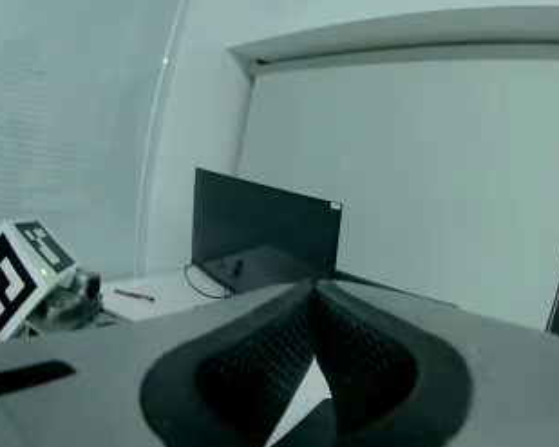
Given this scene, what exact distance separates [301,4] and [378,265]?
105.5 centimetres

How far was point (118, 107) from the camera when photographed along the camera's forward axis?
0.931 metres

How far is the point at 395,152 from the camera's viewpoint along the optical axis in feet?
2.788

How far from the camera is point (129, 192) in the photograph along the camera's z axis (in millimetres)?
1084

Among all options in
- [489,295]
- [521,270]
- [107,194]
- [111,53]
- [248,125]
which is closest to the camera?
[521,270]

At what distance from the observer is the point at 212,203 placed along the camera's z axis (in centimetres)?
95.3

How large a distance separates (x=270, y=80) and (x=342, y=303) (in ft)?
4.195

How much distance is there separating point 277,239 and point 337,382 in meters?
0.633

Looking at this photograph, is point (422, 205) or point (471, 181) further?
point (422, 205)

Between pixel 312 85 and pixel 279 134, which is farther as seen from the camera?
pixel 279 134

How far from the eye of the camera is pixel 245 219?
0.826 metres

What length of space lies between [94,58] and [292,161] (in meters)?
0.880

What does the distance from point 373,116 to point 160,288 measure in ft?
3.532

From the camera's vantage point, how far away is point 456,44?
0.660 metres

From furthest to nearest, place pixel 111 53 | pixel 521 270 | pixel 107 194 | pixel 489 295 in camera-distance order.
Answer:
pixel 107 194 → pixel 111 53 → pixel 489 295 → pixel 521 270

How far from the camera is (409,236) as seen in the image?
85.5cm

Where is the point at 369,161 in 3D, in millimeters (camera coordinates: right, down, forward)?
(319, -208, 912)

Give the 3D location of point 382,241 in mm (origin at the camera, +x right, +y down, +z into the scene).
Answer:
(350, 72, 918)

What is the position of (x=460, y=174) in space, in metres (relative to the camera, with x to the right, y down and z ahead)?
(0.554, -0.125, 0.728)

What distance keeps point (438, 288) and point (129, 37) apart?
144.4 cm

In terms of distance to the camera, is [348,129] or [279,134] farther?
[279,134]

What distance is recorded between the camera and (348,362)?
0.094 meters

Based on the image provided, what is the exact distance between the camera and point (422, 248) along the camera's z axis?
2.737 ft
